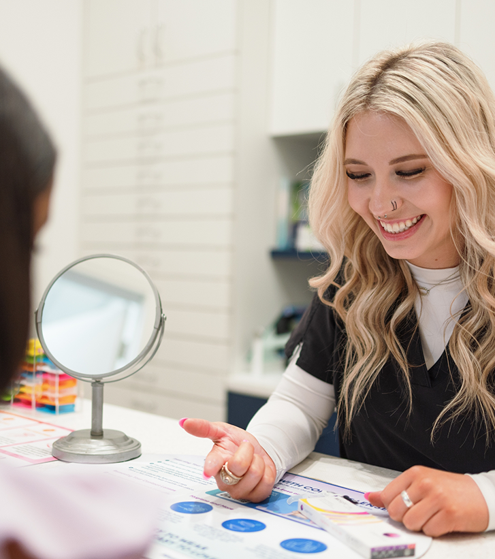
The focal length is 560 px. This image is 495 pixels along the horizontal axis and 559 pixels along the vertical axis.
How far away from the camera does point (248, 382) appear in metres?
2.27

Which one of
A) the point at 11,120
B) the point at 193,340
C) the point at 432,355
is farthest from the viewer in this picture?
the point at 193,340

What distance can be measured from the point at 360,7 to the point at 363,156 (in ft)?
5.04

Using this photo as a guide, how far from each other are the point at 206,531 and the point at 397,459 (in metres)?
0.48

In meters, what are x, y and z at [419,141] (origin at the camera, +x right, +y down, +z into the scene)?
(0.29, -0.23, 0.93)

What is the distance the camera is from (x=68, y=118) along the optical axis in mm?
2762

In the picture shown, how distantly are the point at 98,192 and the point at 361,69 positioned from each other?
1943mm

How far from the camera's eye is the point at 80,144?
9.19ft

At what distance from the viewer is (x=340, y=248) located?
1.17 m

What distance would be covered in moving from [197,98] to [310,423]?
68.1 inches

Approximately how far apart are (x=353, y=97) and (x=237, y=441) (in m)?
0.64

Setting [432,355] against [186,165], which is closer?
[432,355]

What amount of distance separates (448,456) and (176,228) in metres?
1.75

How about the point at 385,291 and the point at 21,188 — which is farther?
the point at 385,291

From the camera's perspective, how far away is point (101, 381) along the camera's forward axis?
0.95 metres

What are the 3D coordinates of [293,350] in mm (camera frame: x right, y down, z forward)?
(95, 147, 1160)

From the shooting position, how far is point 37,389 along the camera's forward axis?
3.95 ft

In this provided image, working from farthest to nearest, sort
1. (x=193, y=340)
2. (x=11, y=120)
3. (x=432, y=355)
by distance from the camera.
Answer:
(x=193, y=340) → (x=432, y=355) → (x=11, y=120)

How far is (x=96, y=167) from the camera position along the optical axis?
2.75m

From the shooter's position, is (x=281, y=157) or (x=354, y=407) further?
(x=281, y=157)

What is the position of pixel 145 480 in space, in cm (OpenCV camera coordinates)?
(-15, 30, 83)

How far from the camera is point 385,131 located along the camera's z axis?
0.95 m

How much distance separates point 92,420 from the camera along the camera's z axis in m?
0.95
